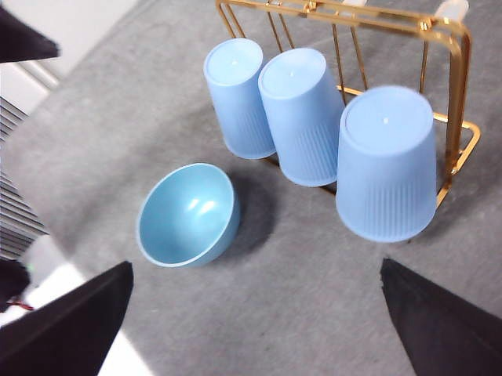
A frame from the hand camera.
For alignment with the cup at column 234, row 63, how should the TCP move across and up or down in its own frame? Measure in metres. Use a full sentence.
Centering the claw on the cup at column 234, row 63 means moving it 0.021m left and 0.061m up.
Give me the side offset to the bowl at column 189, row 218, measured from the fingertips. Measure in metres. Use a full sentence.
With respect to the gripper tips, the lateral displacement of the bowl at column 189, row 218 is 0.082m left.
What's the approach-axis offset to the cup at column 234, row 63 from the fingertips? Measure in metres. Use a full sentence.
The fingertips would draw level with the cup at column 234, row 63 after a forward move of 0.233m.
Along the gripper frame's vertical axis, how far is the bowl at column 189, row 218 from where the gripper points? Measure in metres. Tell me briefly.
It's 0.118m down in the gripper's frame.
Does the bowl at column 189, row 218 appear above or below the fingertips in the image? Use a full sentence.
The bowl at column 189, row 218 appears above the fingertips in the image.
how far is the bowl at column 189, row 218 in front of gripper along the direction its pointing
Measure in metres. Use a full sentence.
The axial distance from the jaws to the bowl at column 189, row 218 is 0.278m.
